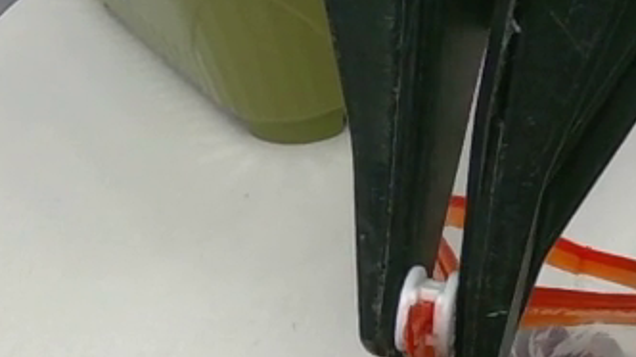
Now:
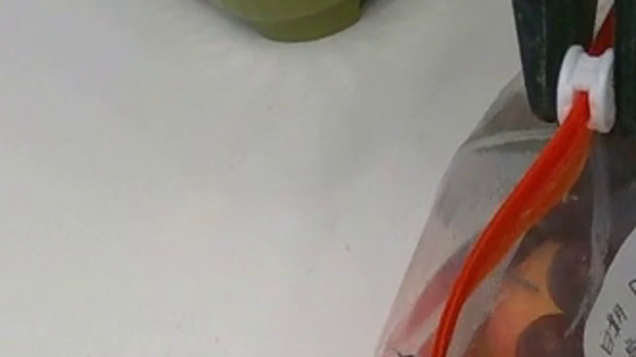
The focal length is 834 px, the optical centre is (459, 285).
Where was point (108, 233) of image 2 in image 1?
[75, 285]
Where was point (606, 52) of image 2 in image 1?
moved
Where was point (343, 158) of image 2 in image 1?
[305, 248]
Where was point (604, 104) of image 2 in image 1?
moved
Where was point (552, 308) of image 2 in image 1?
moved
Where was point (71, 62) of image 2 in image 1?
[74, 133]
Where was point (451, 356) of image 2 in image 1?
moved
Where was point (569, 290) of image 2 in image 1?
moved
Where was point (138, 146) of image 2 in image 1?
[120, 213]
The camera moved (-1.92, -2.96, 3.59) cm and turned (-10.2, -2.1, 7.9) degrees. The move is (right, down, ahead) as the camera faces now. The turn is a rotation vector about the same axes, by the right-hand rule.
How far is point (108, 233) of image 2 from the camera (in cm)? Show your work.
Match in image 1: (75, 285)
Lens distortion: small
With the camera's turn undone = (75, 285) rotated by (10.2, 2.1, -7.9) degrees = (101, 188)
Parallax in y = 188 - 233 = -45 px
Pixels from centre = 188 - 285 = -97 px
Depth = (focal length * move down - pixels from centre * move ahead) / parallax = (834 * (-2.96) - (-97) * 3.59) / (-45) = (-2468.64 - (-348.23)) / (-45) = -2120.41 / (-45) = 47.1 cm
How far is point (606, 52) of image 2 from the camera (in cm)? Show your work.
Match in image 1: it moved, so can't triangulate
Depth by eye ≈ 15.8 cm
